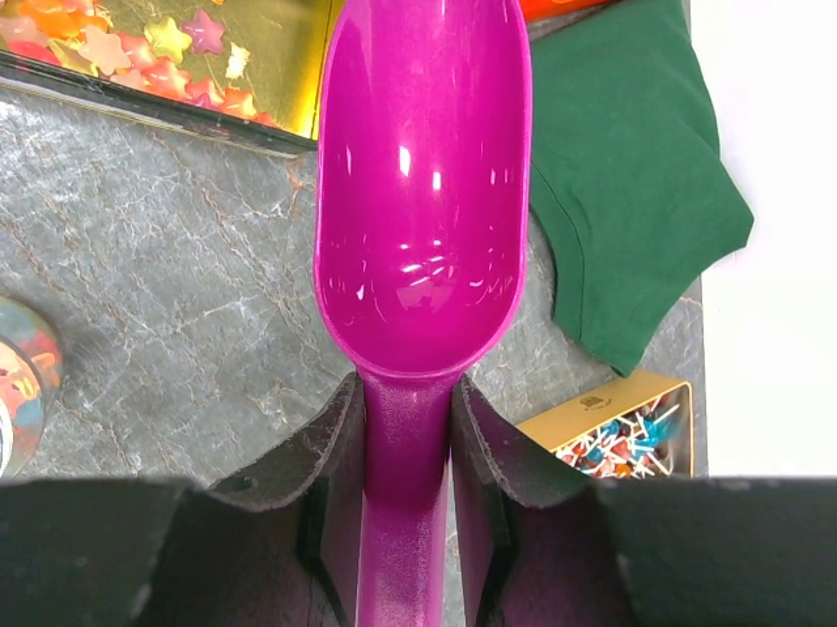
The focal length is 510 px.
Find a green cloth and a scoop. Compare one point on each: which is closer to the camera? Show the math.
Green cloth: at (637, 205), depth ≈ 43.7 cm
Scoop: at (425, 114), depth ≈ 14.5 cm
Comparison: 14.5 < 43.7
Closer: scoop
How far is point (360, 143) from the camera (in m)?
0.14
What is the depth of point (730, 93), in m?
0.47
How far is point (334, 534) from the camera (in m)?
0.08
